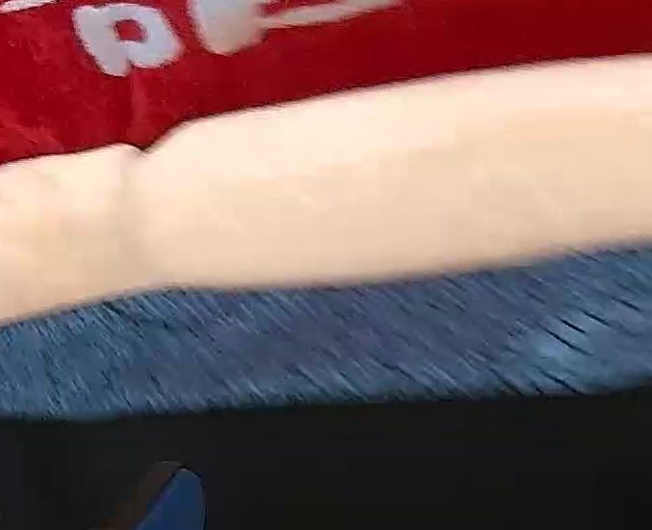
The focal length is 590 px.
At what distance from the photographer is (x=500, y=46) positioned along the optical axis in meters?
0.17

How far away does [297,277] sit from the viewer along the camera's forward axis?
186 millimetres

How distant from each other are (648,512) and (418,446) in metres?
0.06

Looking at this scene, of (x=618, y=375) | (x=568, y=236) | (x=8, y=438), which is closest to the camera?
(x=618, y=375)

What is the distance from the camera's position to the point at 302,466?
15.2cm

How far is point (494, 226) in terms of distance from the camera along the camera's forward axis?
0.552 ft

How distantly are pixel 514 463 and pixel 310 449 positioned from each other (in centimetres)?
5.4

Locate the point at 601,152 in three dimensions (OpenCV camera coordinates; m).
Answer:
(0.081, -0.035, 0.163)

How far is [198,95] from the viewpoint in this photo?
0.20 metres

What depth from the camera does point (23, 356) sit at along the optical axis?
212 millimetres

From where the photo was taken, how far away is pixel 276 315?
0.18 metres

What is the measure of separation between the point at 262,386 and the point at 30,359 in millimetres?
105

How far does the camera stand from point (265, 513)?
0.15 meters

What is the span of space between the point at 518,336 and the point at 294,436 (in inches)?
2.63

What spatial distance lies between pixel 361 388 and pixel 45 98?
0.17 m

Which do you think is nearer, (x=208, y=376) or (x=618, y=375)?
(x=618, y=375)

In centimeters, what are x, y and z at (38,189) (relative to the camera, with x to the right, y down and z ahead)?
(-13.4, -3.5, 25.1)

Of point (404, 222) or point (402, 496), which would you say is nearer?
point (402, 496)

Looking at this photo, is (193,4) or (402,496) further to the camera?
(193,4)

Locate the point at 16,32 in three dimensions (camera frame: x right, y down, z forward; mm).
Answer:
(-123, -88, 195)

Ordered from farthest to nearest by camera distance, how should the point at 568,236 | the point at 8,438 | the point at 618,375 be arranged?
the point at 8,438, the point at 568,236, the point at 618,375

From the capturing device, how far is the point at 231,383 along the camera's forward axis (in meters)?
0.17

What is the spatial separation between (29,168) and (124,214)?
0.07 meters
